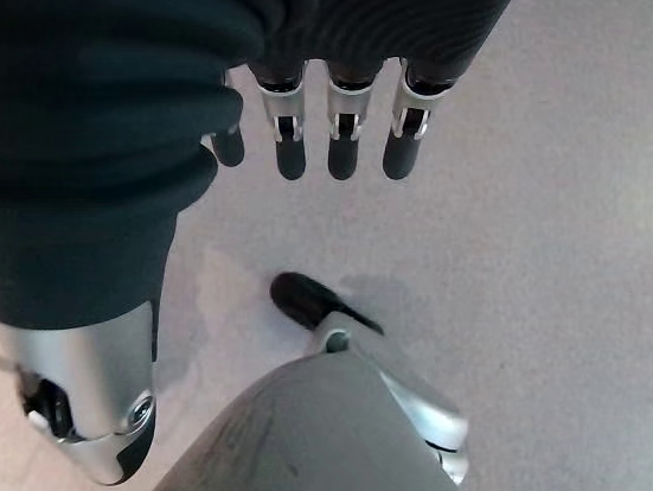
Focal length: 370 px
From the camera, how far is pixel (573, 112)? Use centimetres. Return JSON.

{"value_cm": 64.9}

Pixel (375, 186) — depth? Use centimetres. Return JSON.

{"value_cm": 64.6}

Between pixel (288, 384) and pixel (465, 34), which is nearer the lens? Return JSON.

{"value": "pixel (465, 34)"}

